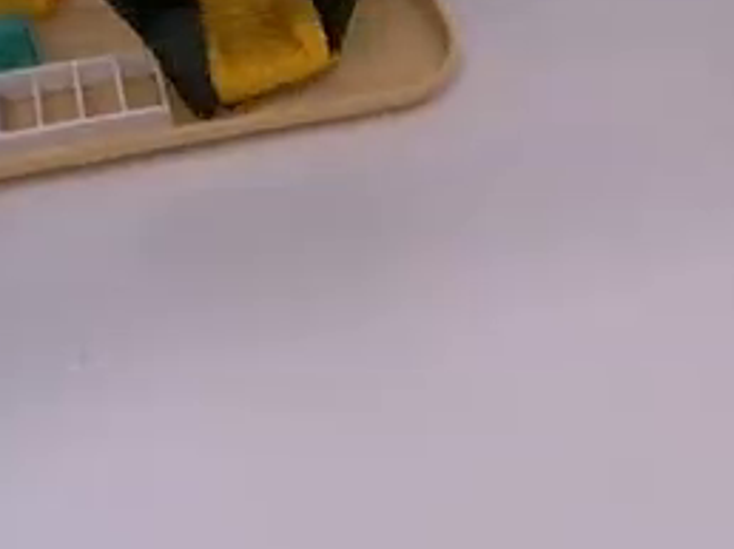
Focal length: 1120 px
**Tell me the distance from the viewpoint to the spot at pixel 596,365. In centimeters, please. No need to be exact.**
39 centimeters or so.

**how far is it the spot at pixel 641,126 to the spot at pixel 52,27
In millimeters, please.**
That's roughly 261 millimeters.

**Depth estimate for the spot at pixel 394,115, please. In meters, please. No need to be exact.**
Looks like 0.48 meters.

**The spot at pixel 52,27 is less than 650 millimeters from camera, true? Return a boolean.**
True

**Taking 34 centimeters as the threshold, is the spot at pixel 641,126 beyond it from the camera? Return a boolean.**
True

